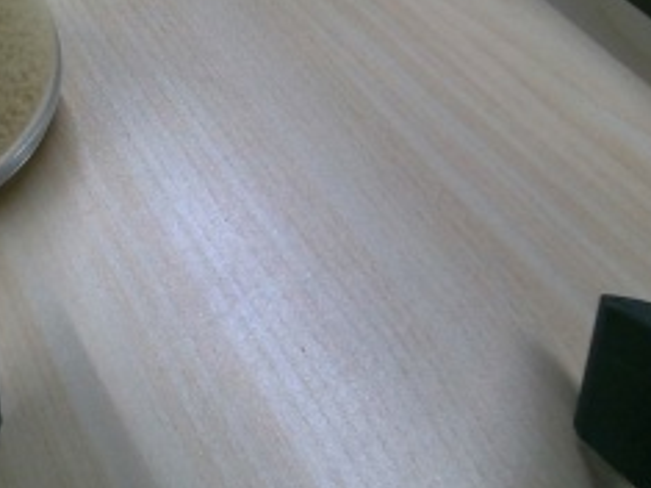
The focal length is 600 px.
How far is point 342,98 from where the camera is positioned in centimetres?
17.8

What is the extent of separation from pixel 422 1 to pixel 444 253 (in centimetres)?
9.1

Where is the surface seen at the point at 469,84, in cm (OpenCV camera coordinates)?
(4.0, -4.5, 18.4)

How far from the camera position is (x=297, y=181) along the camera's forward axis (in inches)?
6.41

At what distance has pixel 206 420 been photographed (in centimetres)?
13.0

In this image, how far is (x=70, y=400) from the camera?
129mm

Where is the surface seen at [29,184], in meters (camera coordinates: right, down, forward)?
(-0.081, -0.017, 0.156)

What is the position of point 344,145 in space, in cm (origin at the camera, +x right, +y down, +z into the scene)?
(0.5, -2.7, 17.0)

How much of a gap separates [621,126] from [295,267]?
9.9 centimetres

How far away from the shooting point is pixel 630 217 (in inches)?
6.49

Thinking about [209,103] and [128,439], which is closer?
[128,439]

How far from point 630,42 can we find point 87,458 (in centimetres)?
18.9

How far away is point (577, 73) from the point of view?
0.619 feet

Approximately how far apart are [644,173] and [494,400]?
0.253 feet

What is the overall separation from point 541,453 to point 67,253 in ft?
0.393

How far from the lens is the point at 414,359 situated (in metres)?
0.141

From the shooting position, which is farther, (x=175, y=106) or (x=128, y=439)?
(x=175, y=106)

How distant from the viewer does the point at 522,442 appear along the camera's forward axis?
0.441ft

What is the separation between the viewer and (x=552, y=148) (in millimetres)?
174

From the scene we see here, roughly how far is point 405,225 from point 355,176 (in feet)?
0.063
